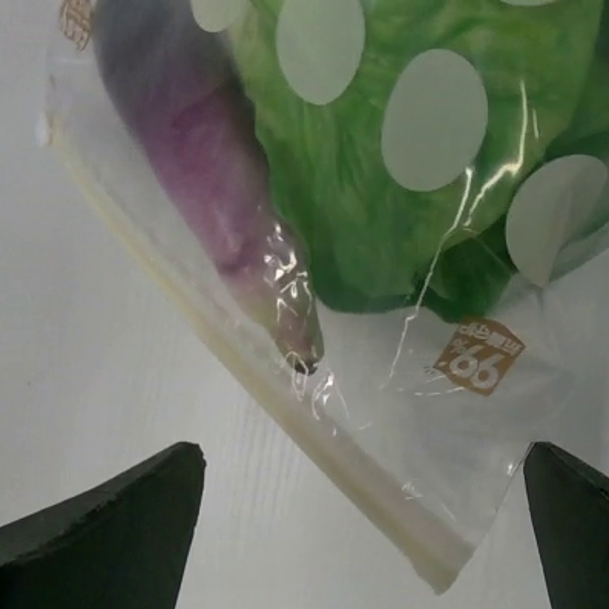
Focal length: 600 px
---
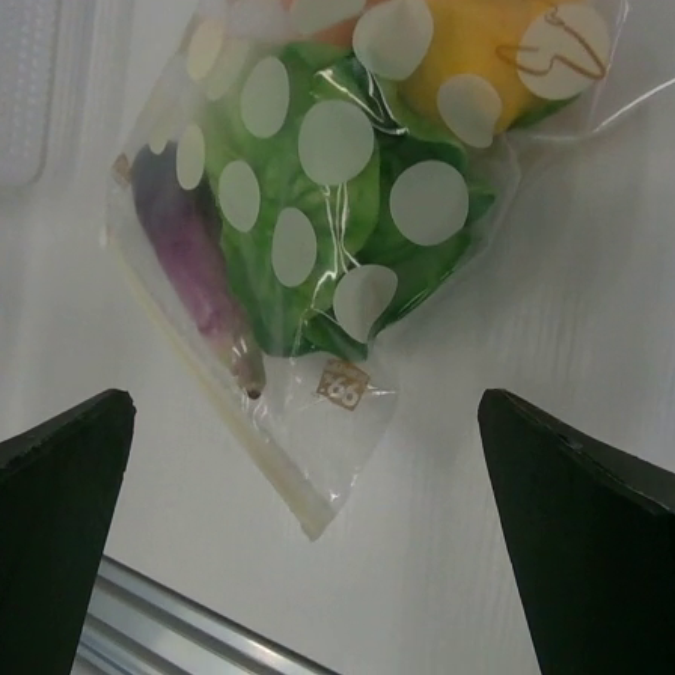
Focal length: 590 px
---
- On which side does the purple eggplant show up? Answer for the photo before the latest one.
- left
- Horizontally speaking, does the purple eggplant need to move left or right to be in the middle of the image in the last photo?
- right
